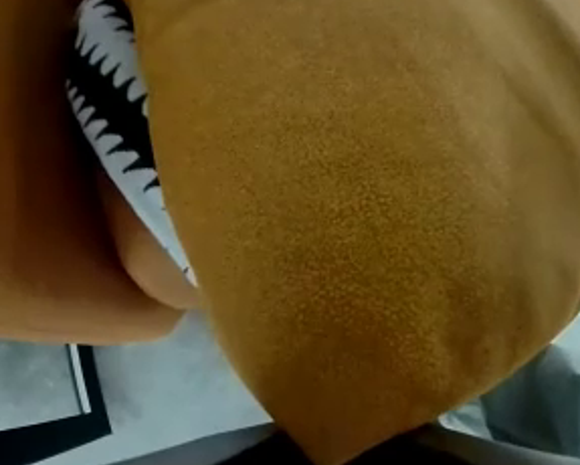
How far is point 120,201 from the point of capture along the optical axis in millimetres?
188

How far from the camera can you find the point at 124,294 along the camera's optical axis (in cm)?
20.7

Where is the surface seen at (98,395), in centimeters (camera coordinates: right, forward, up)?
(-33.6, 44.2, -26.8)

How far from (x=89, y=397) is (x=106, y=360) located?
74mm

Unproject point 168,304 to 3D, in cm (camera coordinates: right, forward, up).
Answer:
(-10.3, 24.7, -5.9)

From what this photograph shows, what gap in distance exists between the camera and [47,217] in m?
0.152

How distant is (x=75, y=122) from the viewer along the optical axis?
0.200 m

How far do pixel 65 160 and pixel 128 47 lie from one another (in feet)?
0.300

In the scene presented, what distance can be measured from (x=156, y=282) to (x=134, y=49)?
16.8 cm

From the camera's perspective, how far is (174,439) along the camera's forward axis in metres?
0.436

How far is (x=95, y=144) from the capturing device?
18.3 cm

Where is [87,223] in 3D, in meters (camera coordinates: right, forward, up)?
(-0.131, 0.183, 0.008)

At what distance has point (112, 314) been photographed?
0.662ft

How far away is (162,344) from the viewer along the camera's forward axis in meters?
0.496

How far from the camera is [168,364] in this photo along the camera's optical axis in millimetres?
487
